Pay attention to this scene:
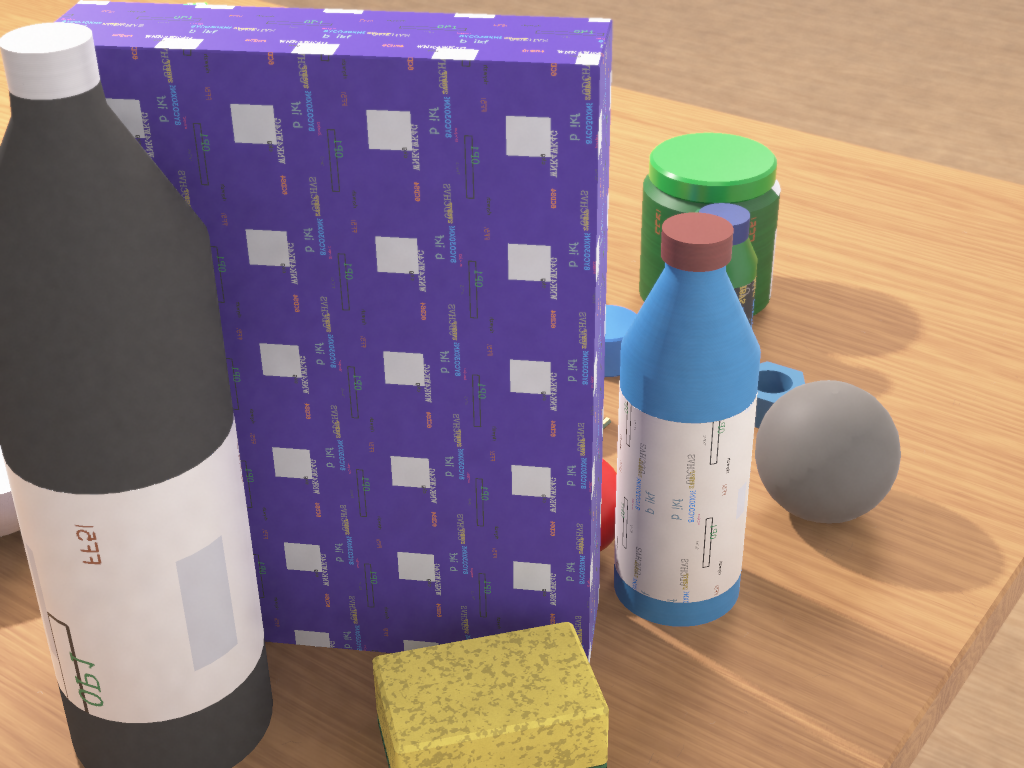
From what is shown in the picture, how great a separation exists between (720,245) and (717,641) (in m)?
0.20

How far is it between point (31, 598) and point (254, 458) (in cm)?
16.9

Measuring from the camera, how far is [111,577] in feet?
1.83

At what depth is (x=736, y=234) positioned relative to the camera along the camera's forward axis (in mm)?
856

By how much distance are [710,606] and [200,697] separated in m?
0.24

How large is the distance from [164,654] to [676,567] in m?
0.24

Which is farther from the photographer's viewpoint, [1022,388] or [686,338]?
[1022,388]

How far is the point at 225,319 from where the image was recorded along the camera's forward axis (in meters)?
0.60

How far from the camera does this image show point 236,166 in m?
0.56

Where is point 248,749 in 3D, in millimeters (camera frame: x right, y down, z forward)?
(-113, 157, 636)

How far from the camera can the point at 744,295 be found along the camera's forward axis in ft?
2.87

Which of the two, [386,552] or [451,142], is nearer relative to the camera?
[451,142]

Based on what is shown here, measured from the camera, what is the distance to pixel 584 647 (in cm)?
66.9

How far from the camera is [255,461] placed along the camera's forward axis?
640 mm

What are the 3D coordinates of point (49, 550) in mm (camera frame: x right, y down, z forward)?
(-175, 63, 559)

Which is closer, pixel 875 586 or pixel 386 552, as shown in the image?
pixel 386 552

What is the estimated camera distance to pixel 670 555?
2.233 feet
